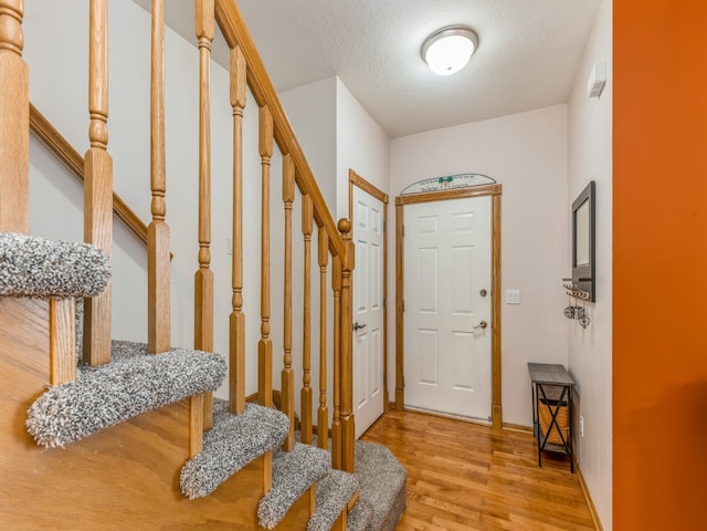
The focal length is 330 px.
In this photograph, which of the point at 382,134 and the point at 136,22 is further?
the point at 382,134

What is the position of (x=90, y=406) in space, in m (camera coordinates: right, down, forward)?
(-0.40, 0.22, 0.50)

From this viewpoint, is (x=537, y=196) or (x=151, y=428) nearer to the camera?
(x=151, y=428)

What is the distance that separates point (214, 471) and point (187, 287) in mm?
1449

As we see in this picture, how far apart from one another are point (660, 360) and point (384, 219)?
227cm

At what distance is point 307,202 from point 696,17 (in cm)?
183

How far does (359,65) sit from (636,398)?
243 cm

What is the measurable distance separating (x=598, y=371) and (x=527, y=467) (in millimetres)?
1017

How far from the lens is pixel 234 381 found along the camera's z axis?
0.93m

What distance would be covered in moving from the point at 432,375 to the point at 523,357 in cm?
82

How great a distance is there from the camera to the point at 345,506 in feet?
3.89

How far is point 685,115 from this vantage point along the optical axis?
4.63ft

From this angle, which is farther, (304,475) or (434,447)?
(434,447)

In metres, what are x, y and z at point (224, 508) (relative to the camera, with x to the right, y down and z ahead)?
(-0.31, 0.59, 0.80)

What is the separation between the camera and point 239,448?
0.77m

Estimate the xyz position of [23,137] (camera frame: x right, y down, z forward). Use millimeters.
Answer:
(-501, -194, 499)

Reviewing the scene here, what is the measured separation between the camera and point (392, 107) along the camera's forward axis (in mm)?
2816

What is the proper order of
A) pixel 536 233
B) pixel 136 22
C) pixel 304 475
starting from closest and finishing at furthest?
pixel 304 475
pixel 136 22
pixel 536 233

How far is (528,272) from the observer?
111 inches

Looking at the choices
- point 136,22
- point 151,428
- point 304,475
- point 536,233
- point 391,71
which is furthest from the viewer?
point 536,233

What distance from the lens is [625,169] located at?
4.85ft

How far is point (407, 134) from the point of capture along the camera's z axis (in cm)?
330

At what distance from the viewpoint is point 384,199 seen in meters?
3.22
